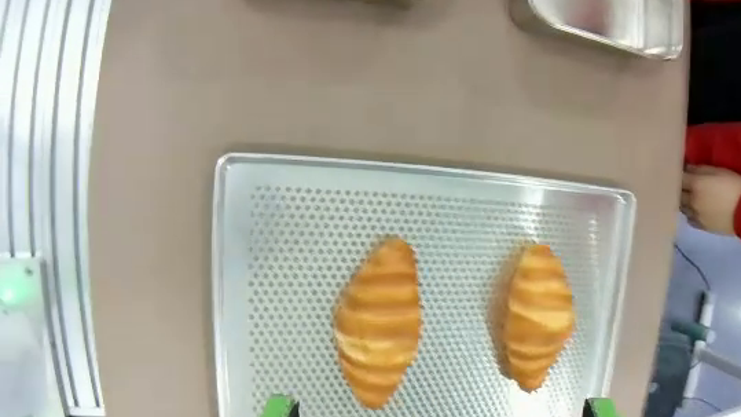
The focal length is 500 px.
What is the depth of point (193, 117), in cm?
34.7
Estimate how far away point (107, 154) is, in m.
0.33
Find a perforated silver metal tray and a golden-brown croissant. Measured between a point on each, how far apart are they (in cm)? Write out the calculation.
Perforated silver metal tray: pixel (275, 208), depth ~ 38.5 cm
Golden-brown croissant: pixel (378, 319), depth ~ 38.9 cm
Offset in the image plane ~ 12.2 cm
Depth offset = 38.9 - 38.5 = 0.4 cm
Straight-line distance = sqrt(offset in the image plane**2 + depth offset**2) = sqrt(12.2**2 + 0.4**2) = 12.2 cm
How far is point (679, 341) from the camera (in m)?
1.26
